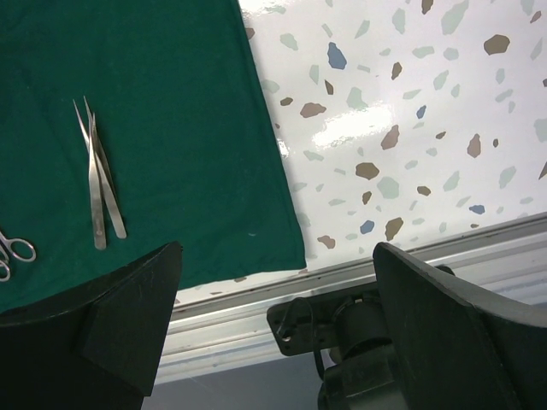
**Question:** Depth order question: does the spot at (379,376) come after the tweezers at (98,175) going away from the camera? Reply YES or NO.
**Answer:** NO.

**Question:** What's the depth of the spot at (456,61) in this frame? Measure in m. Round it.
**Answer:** Somewhere near 0.26 meters.

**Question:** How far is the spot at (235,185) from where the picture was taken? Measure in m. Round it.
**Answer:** The spot at (235,185) sits about 0.30 meters away.

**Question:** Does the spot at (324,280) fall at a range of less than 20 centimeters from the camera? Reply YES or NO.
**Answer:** NO.

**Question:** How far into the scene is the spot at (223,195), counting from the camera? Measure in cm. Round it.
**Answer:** Maybe 31 centimeters.

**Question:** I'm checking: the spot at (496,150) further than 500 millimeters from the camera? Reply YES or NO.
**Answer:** NO.

